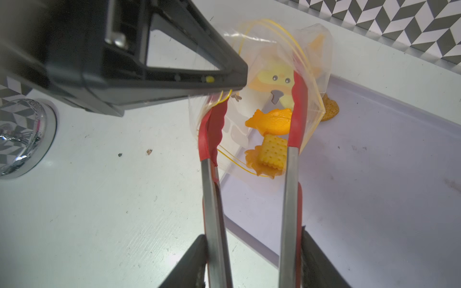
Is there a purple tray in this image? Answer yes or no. Yes.
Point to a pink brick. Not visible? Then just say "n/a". n/a
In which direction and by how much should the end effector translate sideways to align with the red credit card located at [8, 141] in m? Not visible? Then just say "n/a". n/a
